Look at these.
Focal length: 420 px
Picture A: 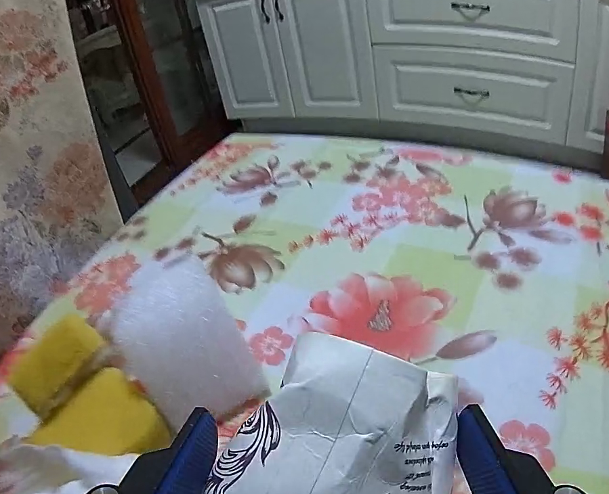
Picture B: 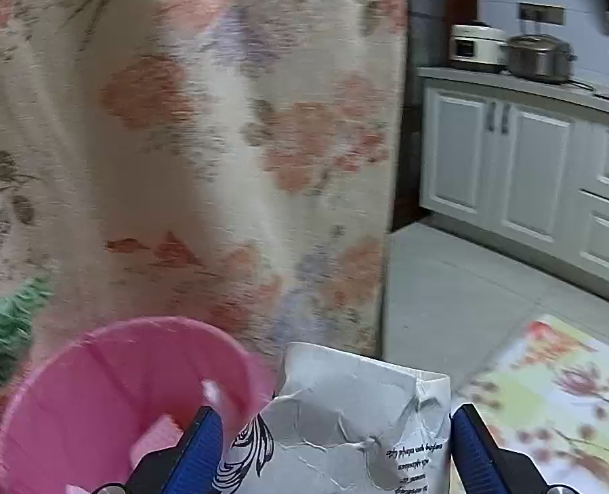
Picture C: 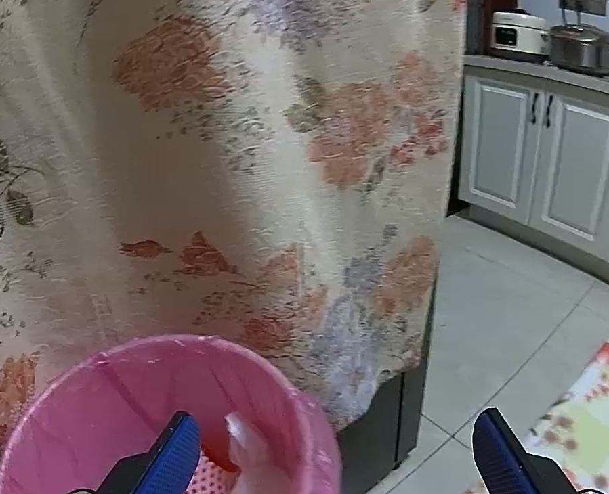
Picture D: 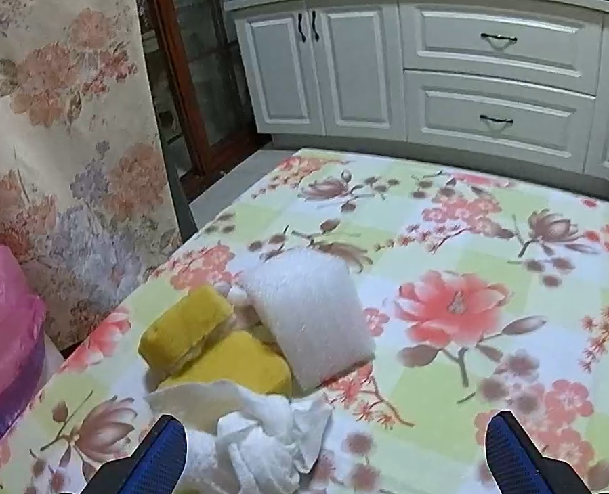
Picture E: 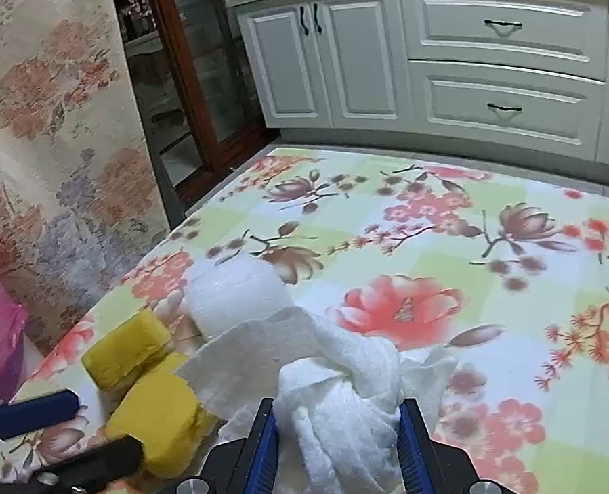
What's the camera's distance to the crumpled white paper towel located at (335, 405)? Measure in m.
~0.098 metres

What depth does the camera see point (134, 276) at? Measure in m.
~0.352 metres

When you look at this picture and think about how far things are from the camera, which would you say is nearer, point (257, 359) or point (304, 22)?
point (257, 359)

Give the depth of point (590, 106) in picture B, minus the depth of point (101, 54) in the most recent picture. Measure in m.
0.652 metres

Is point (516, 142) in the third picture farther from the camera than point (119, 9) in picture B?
yes

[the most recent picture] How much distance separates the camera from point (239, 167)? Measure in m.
~1.979 metres

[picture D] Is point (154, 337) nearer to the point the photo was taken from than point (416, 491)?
no

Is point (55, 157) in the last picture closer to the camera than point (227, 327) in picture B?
no

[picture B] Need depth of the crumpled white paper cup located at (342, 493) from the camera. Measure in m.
~0.088 metres

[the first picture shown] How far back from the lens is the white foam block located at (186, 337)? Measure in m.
~0.172 metres

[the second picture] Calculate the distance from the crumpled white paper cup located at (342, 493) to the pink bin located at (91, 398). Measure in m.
~0.372 metres

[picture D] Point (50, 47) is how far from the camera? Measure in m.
~0.428 metres

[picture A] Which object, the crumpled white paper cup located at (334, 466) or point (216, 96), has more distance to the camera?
point (216, 96)

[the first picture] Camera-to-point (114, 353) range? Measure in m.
~0.190 metres

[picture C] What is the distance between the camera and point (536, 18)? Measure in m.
~1.369 metres

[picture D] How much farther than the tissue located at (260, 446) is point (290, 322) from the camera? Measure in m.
~0.059 metres

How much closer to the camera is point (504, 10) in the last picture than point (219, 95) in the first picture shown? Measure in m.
0.881 metres

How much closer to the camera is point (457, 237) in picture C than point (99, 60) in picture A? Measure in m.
0.375 metres

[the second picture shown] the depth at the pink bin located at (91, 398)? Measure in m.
~0.367 metres

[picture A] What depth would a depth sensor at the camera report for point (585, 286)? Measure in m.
~0.200 metres

